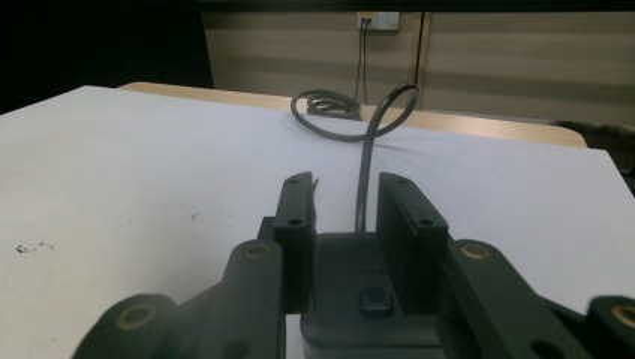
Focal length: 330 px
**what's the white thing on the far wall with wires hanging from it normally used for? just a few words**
supplying electrical power

**Estimate the camera's range to the surface at (518,36).**
118.5 centimetres from the camera.

**I'd like to know the distance between the adapter located at (348,262) and the surface at (427,86).**
Roughly 140.5 centimetres in a straight line.

**I'd like the distance from the camera to the surface at (83,265).**
The surface at (83,265) sits about 23.2 centimetres away.

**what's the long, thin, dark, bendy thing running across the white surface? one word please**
cable

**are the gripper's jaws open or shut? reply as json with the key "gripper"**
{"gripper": "open"}

